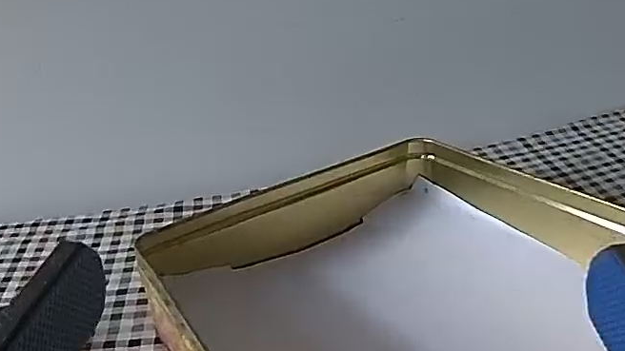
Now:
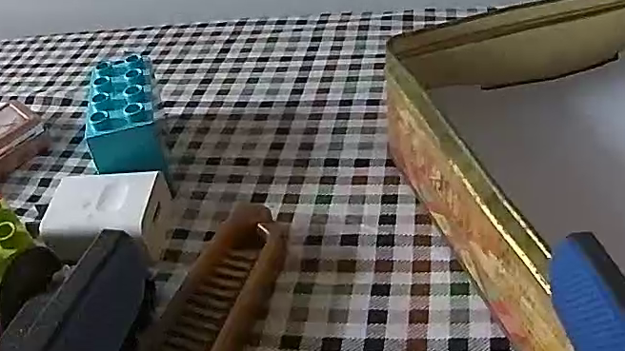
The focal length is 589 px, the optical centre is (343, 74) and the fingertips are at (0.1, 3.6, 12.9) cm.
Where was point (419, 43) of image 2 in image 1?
[163, 239]
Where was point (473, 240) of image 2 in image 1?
out of view
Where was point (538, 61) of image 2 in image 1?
[283, 237]
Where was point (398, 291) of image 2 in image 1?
out of view
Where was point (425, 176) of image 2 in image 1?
out of view
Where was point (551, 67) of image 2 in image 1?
[297, 240]
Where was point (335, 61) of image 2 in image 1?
[114, 254]
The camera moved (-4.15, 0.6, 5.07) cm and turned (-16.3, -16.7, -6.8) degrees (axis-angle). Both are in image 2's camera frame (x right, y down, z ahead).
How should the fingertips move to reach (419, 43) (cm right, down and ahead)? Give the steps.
In image 1: (163, 239)
Lens distortion: too large to triangulate
Estimated depth ≈ 25.7 cm
Right of the camera = (x - centre x) * depth / focal length = (419 - 343) * 25.7 / 589 = 3.3 cm
Down from the camera = (y - centre y) * depth / focal length = (43 - 74) * 25.7 / 589 = -1.4 cm
Offset = (right, down, depth) - fingertips = (3.3, -1.4, 25.7) - (0.1, 3.6, 12.9) = (3.2, -5.0, 12.8) cm
If I closed now, would that point be between the fingertips? no
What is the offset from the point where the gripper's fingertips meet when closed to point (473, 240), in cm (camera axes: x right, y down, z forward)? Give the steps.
In image 1: out of view, so can't triangulate
Estimated depth ≈ 19.1 cm
Right of the camera ≈ 4.4 cm
Down from the camera ≈ 5.6 cm
Offset = (right, down, depth) - fingertips = (4.4, 5.6, 19.1) - (0.1, 3.6, 12.9) = (4.3, 2.0, 6.2) cm
If I closed now, would that point be between the fingertips? no
